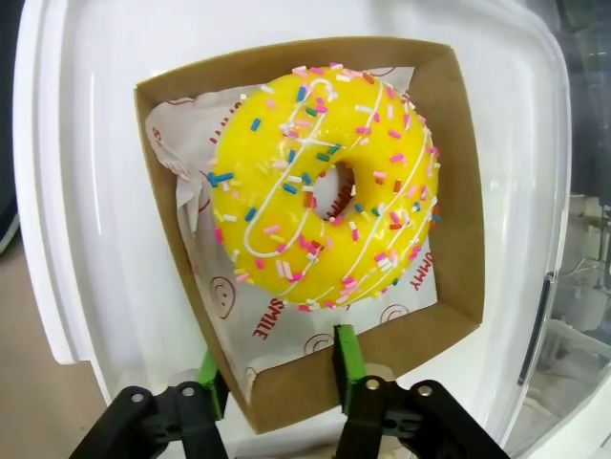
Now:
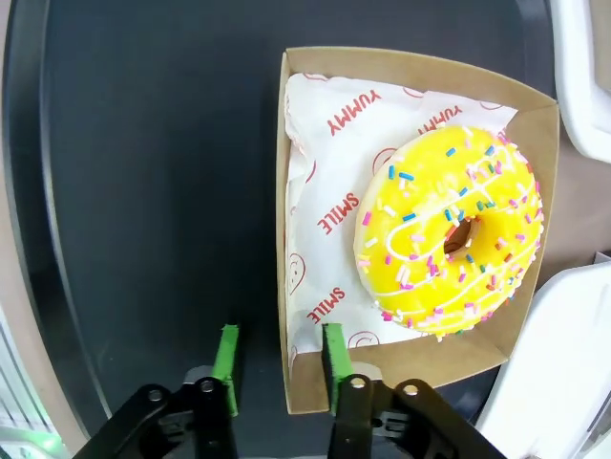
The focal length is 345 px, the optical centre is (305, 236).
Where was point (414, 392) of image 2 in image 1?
on the gripper
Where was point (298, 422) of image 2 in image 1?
out of view
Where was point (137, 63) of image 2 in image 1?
out of view
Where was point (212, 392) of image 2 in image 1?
on the gripper
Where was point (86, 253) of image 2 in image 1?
out of view
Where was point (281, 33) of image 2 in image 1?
out of view
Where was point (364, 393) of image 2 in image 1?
on the gripper
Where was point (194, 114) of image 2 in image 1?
out of view
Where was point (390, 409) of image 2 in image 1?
on the gripper
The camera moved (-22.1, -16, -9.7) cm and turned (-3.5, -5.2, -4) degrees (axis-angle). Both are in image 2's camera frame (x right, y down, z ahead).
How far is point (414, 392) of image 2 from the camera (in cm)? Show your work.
In image 1: it moves with the camera, so can't triangulate
Depth by eye: about 9.3 cm
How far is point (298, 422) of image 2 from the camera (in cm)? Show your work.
In image 1: out of view, so can't triangulate
Depth by eye: about 18.4 cm
